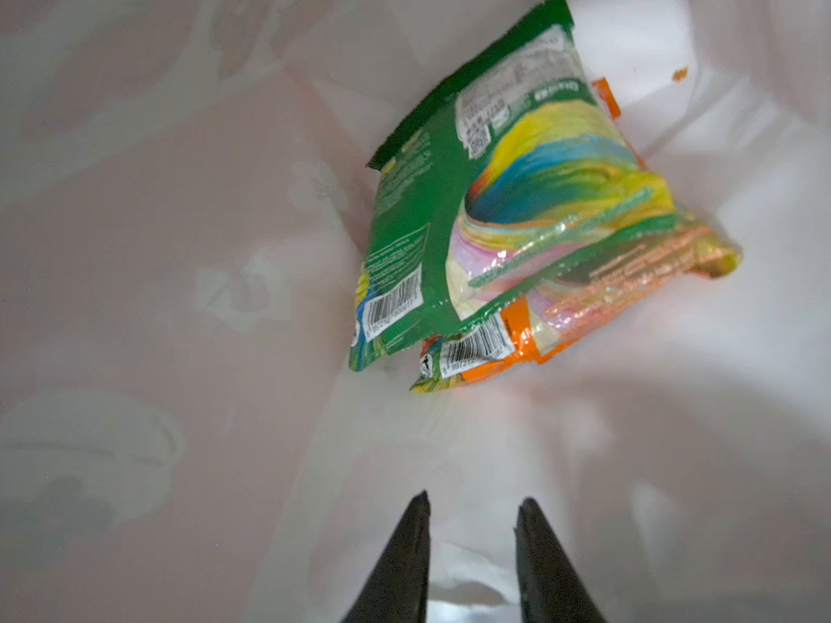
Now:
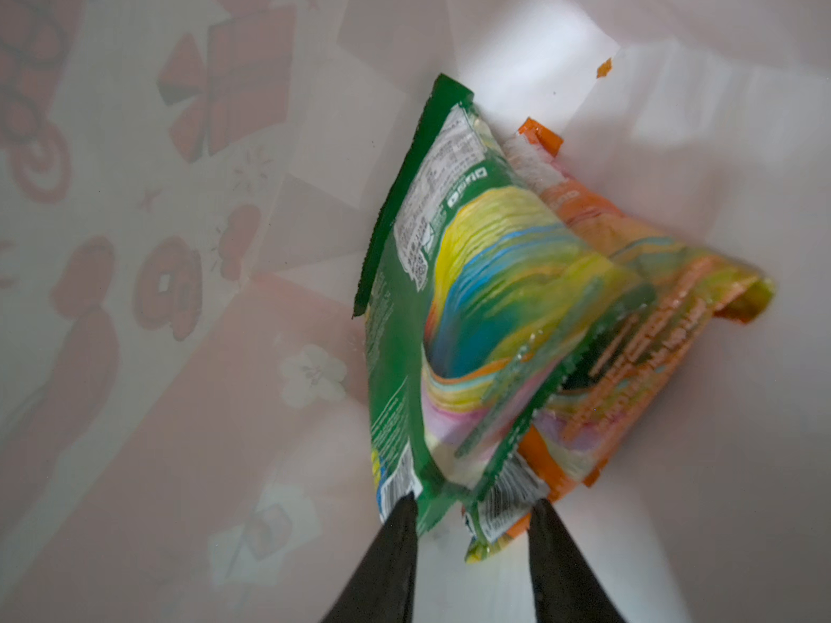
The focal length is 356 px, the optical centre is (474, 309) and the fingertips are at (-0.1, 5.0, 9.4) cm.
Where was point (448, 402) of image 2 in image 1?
[482, 240]
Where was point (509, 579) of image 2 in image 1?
[441, 413]
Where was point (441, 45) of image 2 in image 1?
out of view
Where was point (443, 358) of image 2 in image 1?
[488, 209]
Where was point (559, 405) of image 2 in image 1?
[553, 289]
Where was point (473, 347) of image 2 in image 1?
[525, 205]
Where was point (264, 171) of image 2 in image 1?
out of view
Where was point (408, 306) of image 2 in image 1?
[452, 167]
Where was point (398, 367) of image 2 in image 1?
[422, 213]
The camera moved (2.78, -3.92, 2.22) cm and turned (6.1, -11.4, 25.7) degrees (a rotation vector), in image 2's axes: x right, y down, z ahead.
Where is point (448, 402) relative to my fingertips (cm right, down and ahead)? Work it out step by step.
In image 1: (482, 240)
Lens distortion: small
Corrected for the turn = (482, 240) rotated by (-6.1, 11.4, -25.7) degrees = (528, 264)
Parallax in y = 264 − 402 = -138 px
Pixels from centre = 264 − 309 = -45 px
Depth = (focal length × move down − pixels from centre × move ahead) ÷ parallax = (356 × (-3.92) − (-45) × 2.22) ÷ (-138) = (-1395.52 − (-99.9)) ÷ (-138) = -1295.62 ÷ (-138) = 9.4 cm
Right of the camera ≈ -0.7 cm
Down from the camera ≈ 2.3 cm
Offset = (right, down, depth) − fingertips = (-0.7, 2.3, 9.4) − (-0.1, 5.0, 9.4) = (-0.6, -2.7, 0.0) cm
Between the fingers? no
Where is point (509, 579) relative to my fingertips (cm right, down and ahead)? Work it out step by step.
In image 1: (441, 413)
Lens distortion: small
Corrected for the turn = (441, 413) rotated by (-6.1, 11.4, -25.7) degrees = (570, 445)
Parallax in y = 445 − 579 = -134 px
Pixels from centre = 445 − 309 = 136 px
Depth = (focal length × move down − pixels from centre × move ahead) ÷ parallax = (356 × (-3.92) − 136 × 2.22) ÷ (-134) = (-1395.52 − 301.92) ÷ (-134) = -1697.44 ÷ (-134) = 12.7 cm
Right of the camera ≈ 1.3 cm
Down from the camera ≈ 9.1 cm
Offset = (right, down, depth) − fingertips = (1.3, 9.1, 12.7) − (-0.1, 5.0, 9.4) = (1.4, 4.1, 3.3) cm
Between the fingers? no
